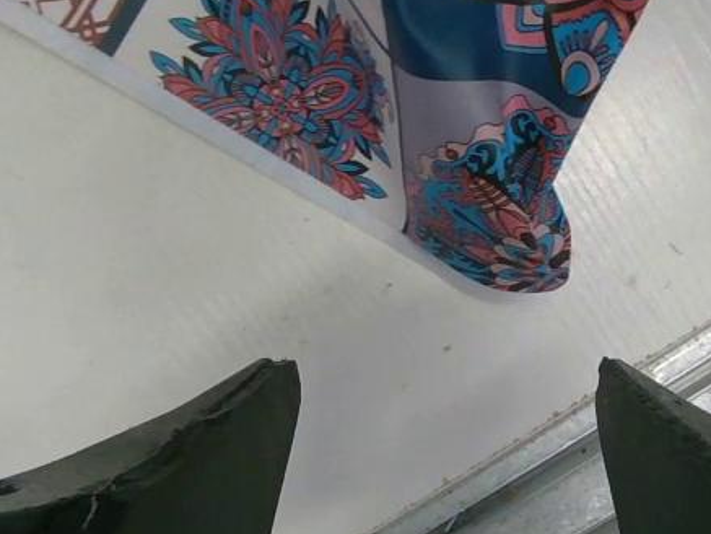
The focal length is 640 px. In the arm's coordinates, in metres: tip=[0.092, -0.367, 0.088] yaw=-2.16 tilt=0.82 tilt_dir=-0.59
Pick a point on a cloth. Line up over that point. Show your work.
Cloth: at (414, 51)
Spot straight below the gripper: (443, 338)
Offset right in the image ~ -0.008 m
Offset up in the image ~ 0.077 m
Image right, in the arm's axes = (cos(yaw), sin(yaw)) = (cos(-2.16), sin(-2.16)) = (-0.556, -0.831)
Image up, in the arm's axes = (-sin(yaw), cos(yaw)) = (0.831, -0.556)
Move = offset right * image right + offset up * image up = -0.008 * (-0.556, -0.831) + 0.077 * (0.831, -0.556) = (0.068, -0.036) m
Target = tip + move = (0.092, -0.367) + (0.068, -0.036) = (0.160, -0.403) m
Length of the move = sqrt(0.068**2 + (-0.036)**2) = 0.077 m
Lined up before moving (within 0.02 m)? 0.077 >= 0.02, so no
